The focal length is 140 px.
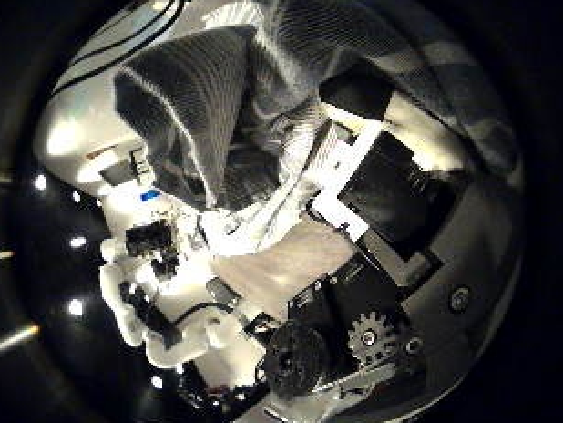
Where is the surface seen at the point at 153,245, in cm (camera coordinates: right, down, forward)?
(-35.5, 9.8, 28.6)

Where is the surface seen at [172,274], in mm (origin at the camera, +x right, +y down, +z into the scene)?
(-327, 193, 319)

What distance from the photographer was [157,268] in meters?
0.29

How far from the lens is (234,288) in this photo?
52.4 cm

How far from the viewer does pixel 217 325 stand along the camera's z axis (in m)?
0.45

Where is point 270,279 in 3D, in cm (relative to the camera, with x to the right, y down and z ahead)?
(-2.1, 13.7, 25.8)

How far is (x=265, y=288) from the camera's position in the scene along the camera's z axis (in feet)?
0.98

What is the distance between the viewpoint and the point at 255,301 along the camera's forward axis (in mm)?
404

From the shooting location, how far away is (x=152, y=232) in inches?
11.49

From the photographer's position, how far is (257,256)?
0.810 feet

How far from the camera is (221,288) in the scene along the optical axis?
161.4cm

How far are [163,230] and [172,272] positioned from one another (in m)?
0.13

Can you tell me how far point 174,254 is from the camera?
0.34m
